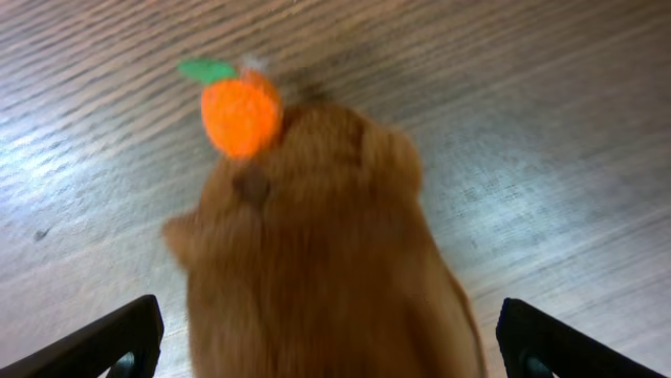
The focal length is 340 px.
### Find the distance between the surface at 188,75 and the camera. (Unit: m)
0.117

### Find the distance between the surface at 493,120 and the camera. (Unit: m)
0.132

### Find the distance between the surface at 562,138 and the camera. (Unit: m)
0.136

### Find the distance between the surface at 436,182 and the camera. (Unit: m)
0.138

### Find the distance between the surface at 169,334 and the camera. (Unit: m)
0.151

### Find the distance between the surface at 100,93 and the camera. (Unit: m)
0.117

